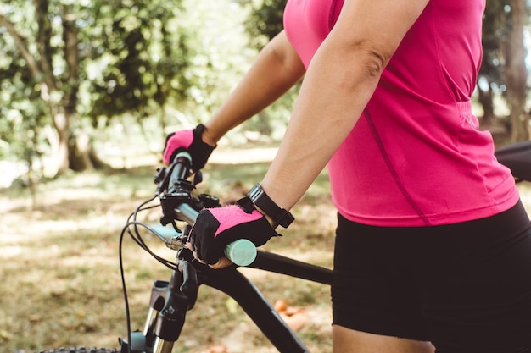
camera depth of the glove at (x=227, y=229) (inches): 44
